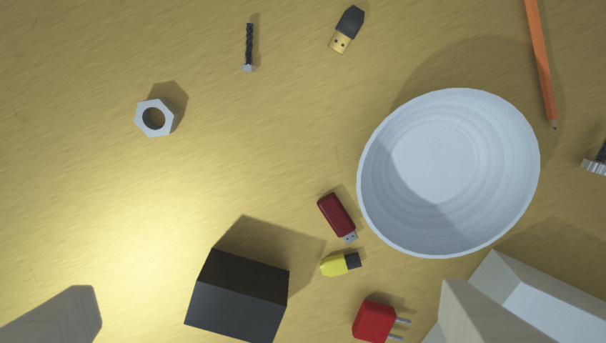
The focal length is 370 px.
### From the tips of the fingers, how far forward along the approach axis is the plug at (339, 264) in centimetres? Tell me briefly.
17.8 centimetres in the pointing direction.

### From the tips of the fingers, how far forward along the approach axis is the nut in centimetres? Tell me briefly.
18.4 centimetres in the pointing direction.

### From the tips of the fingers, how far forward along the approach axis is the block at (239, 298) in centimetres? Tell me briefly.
14.3 centimetres in the pointing direction.

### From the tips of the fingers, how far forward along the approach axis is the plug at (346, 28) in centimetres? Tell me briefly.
18.4 centimetres in the pointing direction.

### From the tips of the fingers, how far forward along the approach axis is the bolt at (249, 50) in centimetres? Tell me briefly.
18.5 centimetres in the pointing direction.

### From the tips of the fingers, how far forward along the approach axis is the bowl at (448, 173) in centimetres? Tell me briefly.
18.4 centimetres in the pointing direction.

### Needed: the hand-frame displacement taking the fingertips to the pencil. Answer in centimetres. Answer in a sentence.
Move the gripper 17.1 centimetres to the right, 4.8 centimetres up and 18.3 centimetres forward.

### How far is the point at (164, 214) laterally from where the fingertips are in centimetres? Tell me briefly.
10.3 centimetres to the left, roughly.

